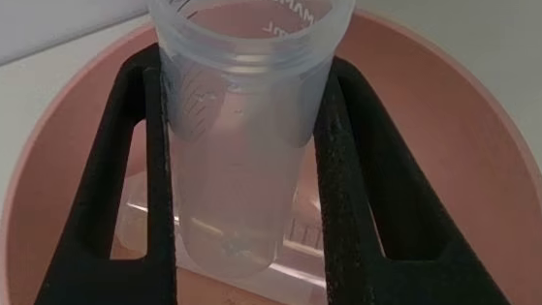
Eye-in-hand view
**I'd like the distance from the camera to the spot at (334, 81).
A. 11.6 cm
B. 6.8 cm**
A

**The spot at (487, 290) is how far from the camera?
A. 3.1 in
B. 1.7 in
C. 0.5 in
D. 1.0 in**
A

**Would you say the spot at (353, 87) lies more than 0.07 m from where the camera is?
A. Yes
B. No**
A

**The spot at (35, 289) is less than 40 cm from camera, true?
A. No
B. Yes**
B

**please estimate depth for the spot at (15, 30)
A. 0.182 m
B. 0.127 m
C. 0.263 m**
C

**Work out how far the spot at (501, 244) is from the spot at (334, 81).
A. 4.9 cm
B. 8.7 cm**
B

